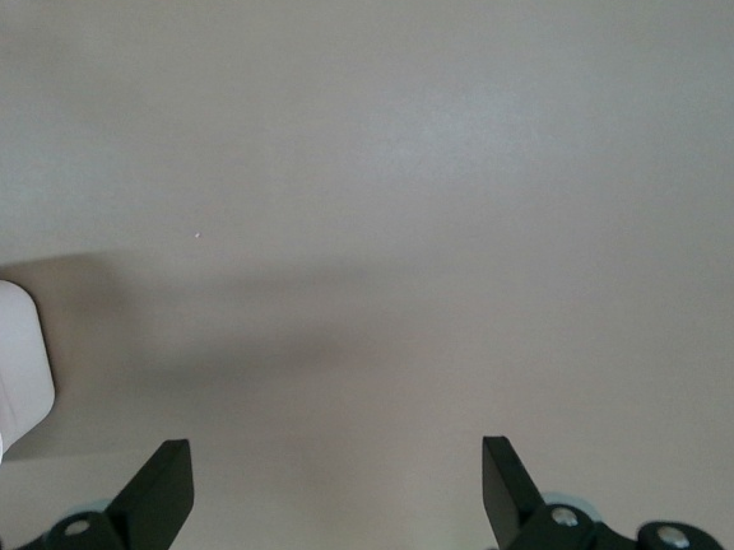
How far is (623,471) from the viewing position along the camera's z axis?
647 mm

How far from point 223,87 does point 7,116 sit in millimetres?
272

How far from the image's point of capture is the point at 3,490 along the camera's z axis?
682 mm

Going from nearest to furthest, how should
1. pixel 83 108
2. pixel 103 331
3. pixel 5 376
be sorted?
1. pixel 5 376
2. pixel 83 108
3. pixel 103 331

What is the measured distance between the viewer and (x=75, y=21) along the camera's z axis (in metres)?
0.575

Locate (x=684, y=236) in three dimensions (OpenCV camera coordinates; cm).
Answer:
(38.7, -4.7, 59.2)

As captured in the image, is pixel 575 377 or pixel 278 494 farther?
pixel 278 494

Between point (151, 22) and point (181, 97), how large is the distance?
0.092m

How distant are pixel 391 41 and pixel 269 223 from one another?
0.259 meters

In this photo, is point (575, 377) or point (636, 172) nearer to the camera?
point (636, 172)

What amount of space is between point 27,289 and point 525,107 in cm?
66.3

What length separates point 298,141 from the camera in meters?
0.590

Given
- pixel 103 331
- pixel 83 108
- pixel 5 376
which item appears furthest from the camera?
pixel 103 331

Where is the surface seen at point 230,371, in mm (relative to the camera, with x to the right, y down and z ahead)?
(-177, 125, 642)

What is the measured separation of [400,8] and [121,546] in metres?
0.595

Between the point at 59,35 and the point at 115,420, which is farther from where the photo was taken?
the point at 115,420

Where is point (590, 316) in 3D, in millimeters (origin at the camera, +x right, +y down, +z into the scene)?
(280, 52, 613)

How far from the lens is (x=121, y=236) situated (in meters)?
0.617

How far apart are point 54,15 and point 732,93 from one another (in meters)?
0.800

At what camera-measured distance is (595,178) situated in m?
0.585

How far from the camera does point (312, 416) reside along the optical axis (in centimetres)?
64.9

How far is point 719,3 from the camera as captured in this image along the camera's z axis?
0.547 metres

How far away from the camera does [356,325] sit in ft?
2.053
